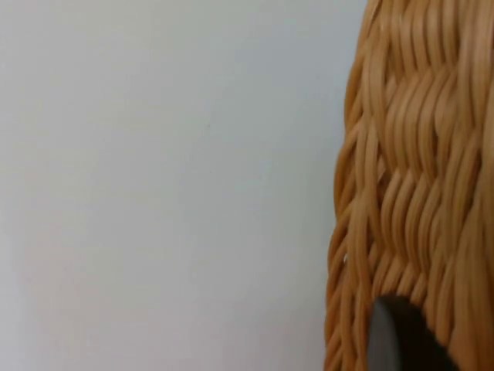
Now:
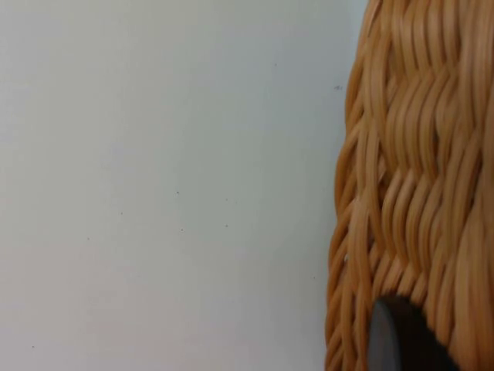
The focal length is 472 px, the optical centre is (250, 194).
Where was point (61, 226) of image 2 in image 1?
[72, 147]
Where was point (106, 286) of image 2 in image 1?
[115, 226]
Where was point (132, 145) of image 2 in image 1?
[163, 68]
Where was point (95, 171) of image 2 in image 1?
[118, 90]
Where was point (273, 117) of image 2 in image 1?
[322, 65]
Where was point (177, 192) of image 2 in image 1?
[207, 132]
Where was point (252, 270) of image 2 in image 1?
[278, 236]
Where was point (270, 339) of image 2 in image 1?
[290, 319]
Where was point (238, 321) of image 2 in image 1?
[257, 293]
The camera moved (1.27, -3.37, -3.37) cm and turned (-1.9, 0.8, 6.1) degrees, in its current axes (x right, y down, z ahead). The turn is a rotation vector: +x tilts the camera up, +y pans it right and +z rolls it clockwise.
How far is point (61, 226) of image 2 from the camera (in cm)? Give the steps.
In image 1: (72, 147)
Lens distortion: small
Without the rotation = (72, 147) rotated by (1.9, -0.8, -6.1) degrees = (59, 151)
Disparity in y = 151 - 226 = -75 px
Pixels from centre = 151 - 194 = -43 px
Depth = (focal length * move down - pixels from centre * move ahead) / disparity = (472 * (-3.37) - (-43) * (-3.37)) / (-75) = (-1590.64 - 144.91) / (-75) = -1735.55 / (-75) = 23.1 cm
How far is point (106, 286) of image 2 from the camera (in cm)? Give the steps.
In image 1: (115, 226)
Lens distortion: small
Without the rotation = (115, 226) rotated by (1.9, -0.8, -6.1) degrees = (112, 225)
Disparity in y = 225 - 286 = -61 px
Pixels from centre = 225 - 194 = 31 px
Depth = (focal length * move down - pixels from centre * move ahead) / disparity = (472 * (-3.37) - 31 * (-3.37)) / (-61) = (-1590.64 - (-104.47)) / (-61) = -1486.17 / (-61) = 24.4 cm
